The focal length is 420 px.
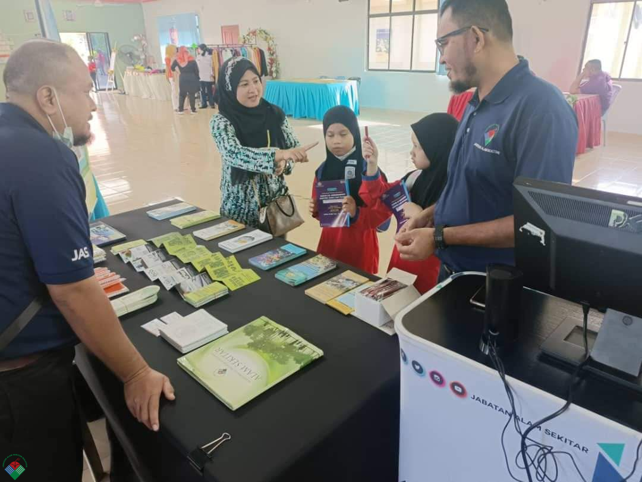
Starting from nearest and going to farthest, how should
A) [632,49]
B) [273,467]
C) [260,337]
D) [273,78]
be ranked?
[273,467] < [260,337] < [632,49] < [273,78]

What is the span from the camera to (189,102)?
11.1 m

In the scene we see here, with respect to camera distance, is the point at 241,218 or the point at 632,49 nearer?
the point at 241,218

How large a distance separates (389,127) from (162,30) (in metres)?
12.7

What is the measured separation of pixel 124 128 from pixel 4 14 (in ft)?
21.6

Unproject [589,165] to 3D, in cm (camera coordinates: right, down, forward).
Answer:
(351, -99, 549)

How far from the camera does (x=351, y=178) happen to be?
2.10 meters

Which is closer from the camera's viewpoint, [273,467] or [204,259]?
[273,467]

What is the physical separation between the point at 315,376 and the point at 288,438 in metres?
0.19

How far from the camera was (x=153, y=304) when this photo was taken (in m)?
1.36

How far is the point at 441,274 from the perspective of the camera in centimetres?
167

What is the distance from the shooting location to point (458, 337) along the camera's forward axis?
34.3 inches

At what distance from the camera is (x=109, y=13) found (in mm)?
16375

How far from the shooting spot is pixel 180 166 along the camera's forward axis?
227 inches

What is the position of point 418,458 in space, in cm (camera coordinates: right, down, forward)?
(23, 51, 99)

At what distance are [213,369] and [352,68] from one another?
10.7 meters

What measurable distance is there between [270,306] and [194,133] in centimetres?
736

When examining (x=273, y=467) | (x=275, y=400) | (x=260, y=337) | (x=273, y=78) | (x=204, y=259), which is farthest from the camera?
(x=273, y=78)

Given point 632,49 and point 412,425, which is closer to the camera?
point 412,425

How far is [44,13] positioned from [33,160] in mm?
2670

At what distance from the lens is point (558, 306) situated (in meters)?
0.99

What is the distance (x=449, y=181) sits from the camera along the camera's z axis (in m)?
1.45

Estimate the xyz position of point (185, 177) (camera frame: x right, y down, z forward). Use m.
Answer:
(-1.70, -0.80, 5.30)
